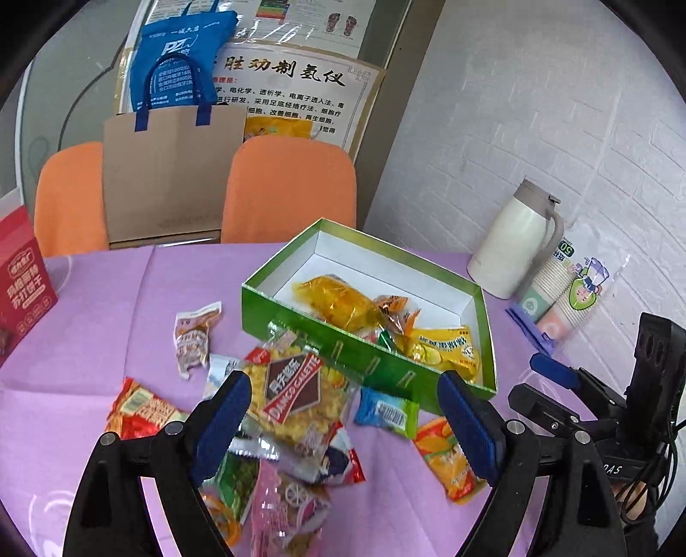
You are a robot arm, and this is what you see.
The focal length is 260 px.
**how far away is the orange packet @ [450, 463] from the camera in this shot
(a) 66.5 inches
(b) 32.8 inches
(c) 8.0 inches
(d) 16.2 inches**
(c) 8.0 inches

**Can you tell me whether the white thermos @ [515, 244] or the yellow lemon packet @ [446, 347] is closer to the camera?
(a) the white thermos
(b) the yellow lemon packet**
(b) the yellow lemon packet

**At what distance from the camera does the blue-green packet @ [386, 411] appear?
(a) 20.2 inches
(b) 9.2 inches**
(b) 9.2 inches

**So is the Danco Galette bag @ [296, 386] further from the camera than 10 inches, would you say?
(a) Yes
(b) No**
(b) No

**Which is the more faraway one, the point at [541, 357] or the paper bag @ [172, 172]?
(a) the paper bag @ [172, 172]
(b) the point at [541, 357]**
(a) the paper bag @ [172, 172]

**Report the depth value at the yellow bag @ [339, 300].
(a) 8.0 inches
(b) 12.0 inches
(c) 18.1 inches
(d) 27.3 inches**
(b) 12.0 inches

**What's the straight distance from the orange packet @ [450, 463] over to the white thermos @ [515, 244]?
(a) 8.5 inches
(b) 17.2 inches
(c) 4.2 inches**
(b) 17.2 inches

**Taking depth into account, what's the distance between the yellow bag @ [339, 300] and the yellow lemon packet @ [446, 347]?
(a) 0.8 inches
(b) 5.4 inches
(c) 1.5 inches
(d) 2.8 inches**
(b) 5.4 inches

